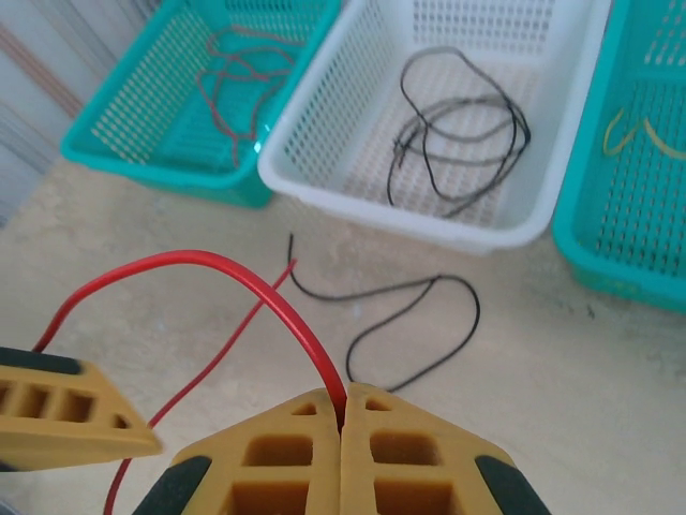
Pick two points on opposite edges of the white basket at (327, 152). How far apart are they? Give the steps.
True span ≈ 27.1 cm
Edges: (311, 63), (574, 136)
Span in pixels = sqrt((574 - 311)^2 + (136 - 63)^2) = 273 px
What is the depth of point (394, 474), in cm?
6.0
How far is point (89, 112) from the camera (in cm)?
50.6
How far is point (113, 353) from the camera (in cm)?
47.0
